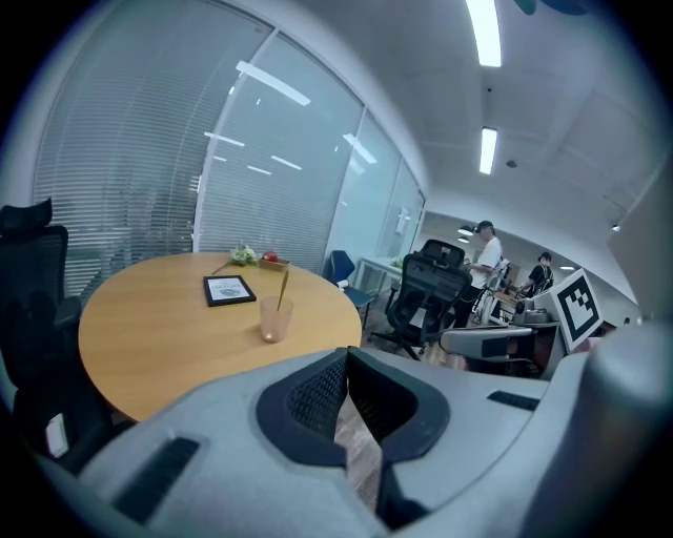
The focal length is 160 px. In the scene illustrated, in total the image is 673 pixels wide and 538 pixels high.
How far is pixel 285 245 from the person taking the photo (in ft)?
3.993

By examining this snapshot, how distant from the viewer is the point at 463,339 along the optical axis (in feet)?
0.455

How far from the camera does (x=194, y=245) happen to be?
72.7cm

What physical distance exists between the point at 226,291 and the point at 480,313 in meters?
4.025

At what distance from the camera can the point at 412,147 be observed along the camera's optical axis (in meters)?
2.141

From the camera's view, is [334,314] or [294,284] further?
[294,284]

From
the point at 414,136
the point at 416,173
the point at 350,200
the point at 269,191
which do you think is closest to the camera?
the point at 269,191

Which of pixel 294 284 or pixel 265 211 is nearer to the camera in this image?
pixel 294 284

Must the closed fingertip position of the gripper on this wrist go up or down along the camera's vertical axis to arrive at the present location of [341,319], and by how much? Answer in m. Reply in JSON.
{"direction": "down", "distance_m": 0.124}

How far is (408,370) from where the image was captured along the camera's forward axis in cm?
7.4

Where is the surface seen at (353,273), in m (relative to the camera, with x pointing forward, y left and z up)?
(2.098, -0.179, -0.060)

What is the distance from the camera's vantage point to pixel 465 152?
225.0 centimetres

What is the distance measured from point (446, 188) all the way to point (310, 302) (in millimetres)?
4422

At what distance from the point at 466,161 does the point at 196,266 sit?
4519 mm

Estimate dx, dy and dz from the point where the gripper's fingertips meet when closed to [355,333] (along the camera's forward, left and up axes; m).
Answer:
(0.375, -0.042, -0.152)

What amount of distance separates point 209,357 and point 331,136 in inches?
62.42

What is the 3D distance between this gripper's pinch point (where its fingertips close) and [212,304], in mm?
478

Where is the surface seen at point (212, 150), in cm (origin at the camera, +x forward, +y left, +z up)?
(61.2, 70.1, 65.4)

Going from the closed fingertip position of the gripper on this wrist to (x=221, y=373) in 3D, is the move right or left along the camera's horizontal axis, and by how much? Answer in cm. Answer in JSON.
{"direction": "left", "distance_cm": 23.4}

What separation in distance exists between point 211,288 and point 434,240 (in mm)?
1278

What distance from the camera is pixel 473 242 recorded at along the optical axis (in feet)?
13.418

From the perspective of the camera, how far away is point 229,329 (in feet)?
1.115

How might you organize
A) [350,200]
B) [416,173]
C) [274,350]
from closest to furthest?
[274,350] → [350,200] → [416,173]

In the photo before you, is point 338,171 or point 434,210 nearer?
point 338,171

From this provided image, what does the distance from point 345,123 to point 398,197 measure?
1.491 m

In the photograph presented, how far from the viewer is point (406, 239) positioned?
10.729 feet

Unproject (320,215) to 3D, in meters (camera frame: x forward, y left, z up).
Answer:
(1.369, 0.180, 0.477)
